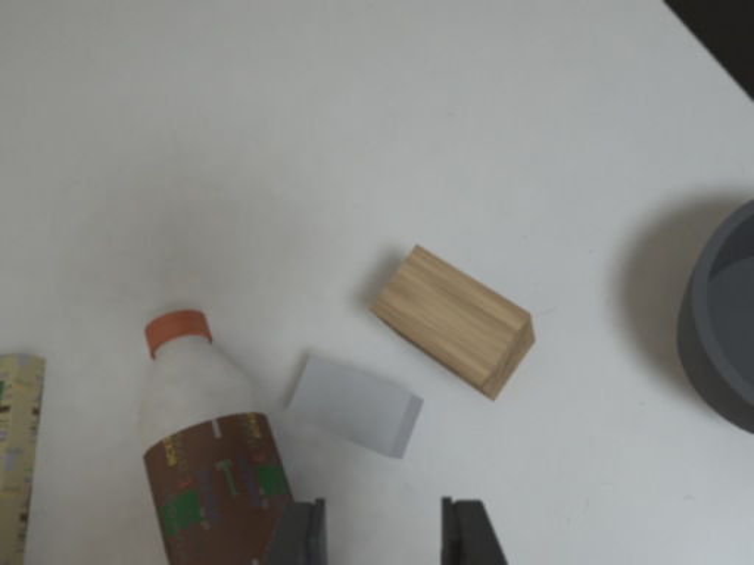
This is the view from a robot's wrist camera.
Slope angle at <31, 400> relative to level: 90 deg
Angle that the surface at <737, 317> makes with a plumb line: 90 deg
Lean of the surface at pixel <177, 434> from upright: 85 deg
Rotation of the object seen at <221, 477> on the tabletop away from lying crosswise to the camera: 67 deg
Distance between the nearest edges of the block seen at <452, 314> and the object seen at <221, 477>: 6.8 cm
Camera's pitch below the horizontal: 66 deg
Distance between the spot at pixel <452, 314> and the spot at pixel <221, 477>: 11.5 cm
